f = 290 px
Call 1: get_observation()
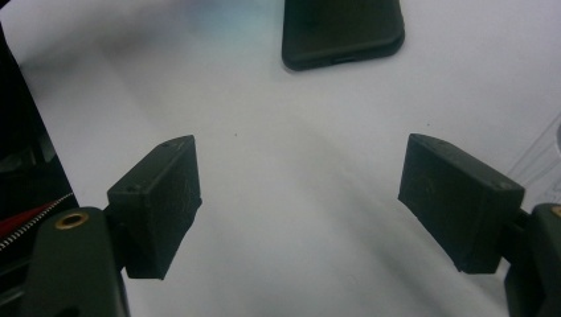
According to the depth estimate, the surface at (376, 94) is 167 millimeters from the camera.
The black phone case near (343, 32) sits 181 millimeters from the camera.
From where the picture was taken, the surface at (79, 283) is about 51 millimeters away.
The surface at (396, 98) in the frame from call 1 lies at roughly 162 millimeters from the camera.
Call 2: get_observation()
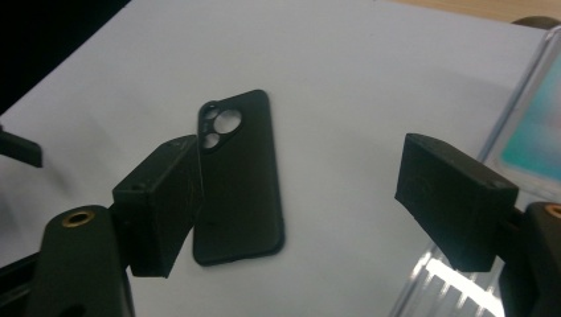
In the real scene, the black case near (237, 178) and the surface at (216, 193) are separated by 22 millimeters, point to point.
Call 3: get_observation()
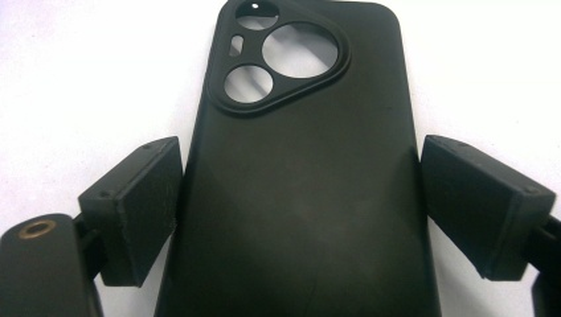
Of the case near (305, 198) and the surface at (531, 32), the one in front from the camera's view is the case near (305, 198).
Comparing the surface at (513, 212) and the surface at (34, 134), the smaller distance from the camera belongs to the surface at (513, 212).
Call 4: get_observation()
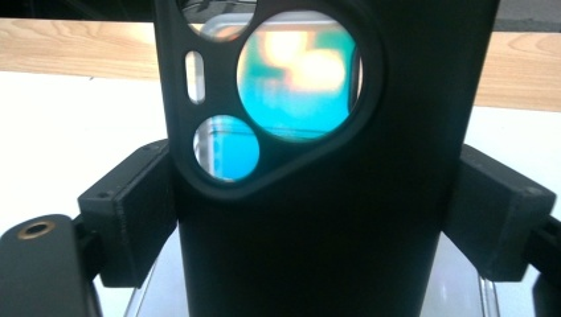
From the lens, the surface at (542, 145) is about 168 millimeters away.
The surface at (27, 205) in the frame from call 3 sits 95 millimeters from the camera.
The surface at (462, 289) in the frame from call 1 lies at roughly 117 millimeters from the camera.
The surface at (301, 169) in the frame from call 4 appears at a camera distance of 79 millimeters.
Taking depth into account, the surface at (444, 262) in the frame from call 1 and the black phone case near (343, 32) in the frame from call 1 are 141 millimeters apart.
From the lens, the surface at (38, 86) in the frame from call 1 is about 292 millimeters away.
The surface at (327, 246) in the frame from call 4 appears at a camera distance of 86 millimeters.
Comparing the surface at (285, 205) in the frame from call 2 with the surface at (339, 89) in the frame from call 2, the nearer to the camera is the surface at (285, 205) in the frame from call 2.
